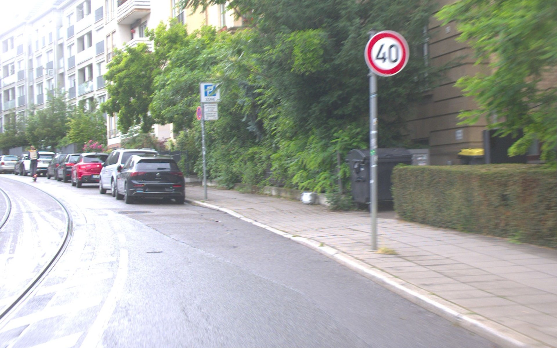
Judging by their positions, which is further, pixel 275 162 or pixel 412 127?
pixel 275 162

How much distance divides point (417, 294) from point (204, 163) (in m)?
32.8

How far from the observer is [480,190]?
49.2 ft

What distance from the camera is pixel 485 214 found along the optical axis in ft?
49.1

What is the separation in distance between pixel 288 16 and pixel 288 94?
1874mm

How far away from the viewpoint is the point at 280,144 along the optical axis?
2954 centimetres

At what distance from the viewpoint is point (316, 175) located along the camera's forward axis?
2510cm

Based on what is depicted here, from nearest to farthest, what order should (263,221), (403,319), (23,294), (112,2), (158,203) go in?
(403,319) → (23,294) → (263,221) → (158,203) → (112,2)

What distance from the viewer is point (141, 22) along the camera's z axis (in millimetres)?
66254

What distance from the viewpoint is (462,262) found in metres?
13.0

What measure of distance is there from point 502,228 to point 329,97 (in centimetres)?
1077

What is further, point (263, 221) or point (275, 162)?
point (275, 162)

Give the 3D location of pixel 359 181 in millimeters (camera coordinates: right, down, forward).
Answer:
(1919, 253, 22880)

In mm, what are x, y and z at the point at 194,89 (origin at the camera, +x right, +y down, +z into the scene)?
(-3031, -2979, 36868)

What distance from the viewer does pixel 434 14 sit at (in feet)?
74.5

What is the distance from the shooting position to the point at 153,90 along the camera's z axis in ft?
143

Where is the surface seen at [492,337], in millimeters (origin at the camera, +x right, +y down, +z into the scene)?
(1723, 1323, 7928)

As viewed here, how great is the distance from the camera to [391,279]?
11724 millimetres

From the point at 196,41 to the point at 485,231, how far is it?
1183 inches

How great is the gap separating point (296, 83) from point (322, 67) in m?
1.29

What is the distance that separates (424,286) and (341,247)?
4.85 m

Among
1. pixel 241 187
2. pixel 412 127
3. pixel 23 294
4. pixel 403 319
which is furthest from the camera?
pixel 241 187
